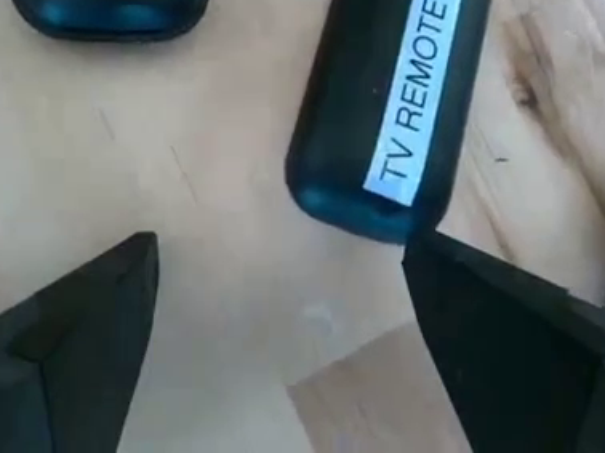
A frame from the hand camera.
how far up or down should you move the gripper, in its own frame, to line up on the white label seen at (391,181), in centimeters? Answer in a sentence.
Aligning the fingers with the white label seen at (391,181), as seen in the wrist camera, takes a vertical move of 1.3 cm up.
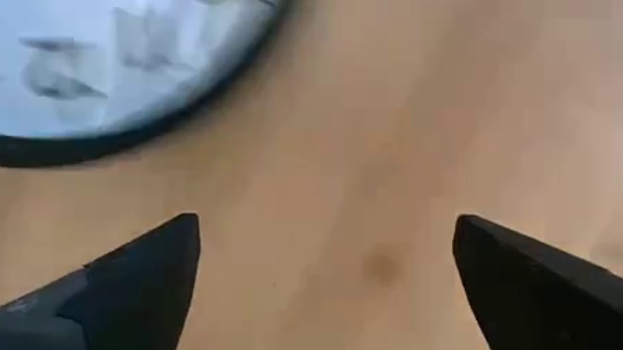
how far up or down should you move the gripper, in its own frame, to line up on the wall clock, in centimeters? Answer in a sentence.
Aligning the fingers with the wall clock, as seen in the wrist camera, takes a vertical move of 4.5 cm up.
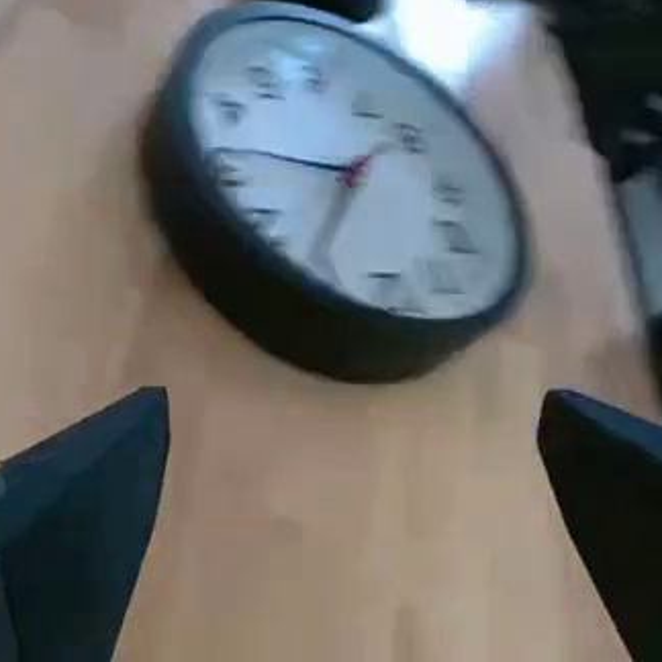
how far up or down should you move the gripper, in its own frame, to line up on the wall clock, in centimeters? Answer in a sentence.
Aligning the fingers with the wall clock, as seen in the wrist camera, takes a vertical move of 0.2 cm up.
